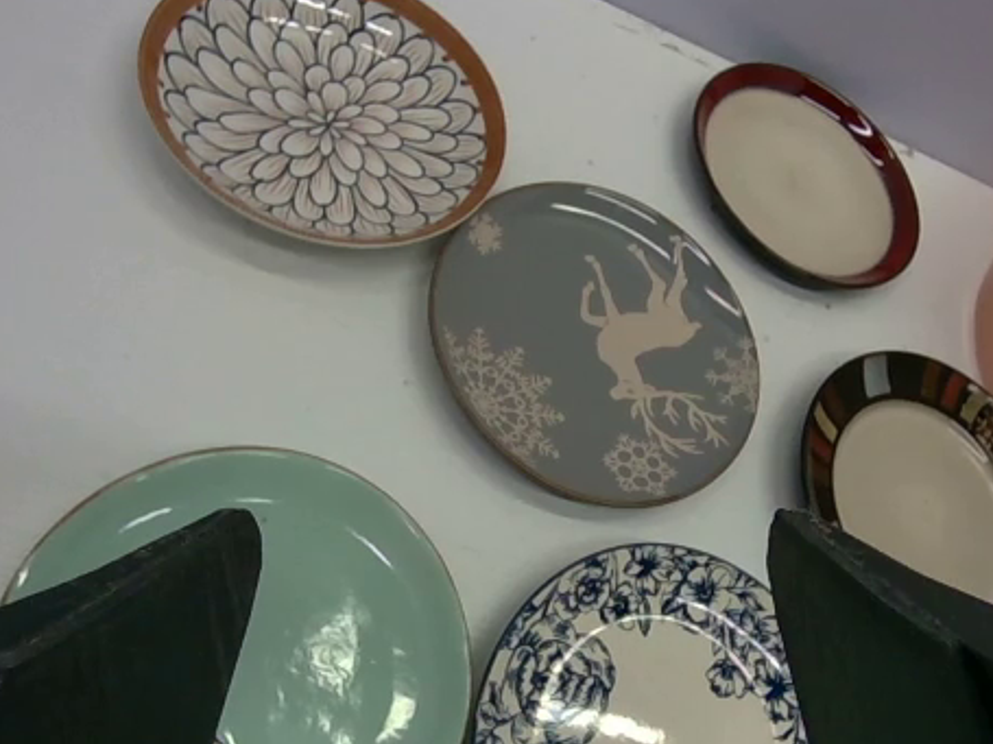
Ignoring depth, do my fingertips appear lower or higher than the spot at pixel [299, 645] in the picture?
higher

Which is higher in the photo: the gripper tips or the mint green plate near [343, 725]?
the gripper tips

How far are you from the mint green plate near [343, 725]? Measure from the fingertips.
0.269 m

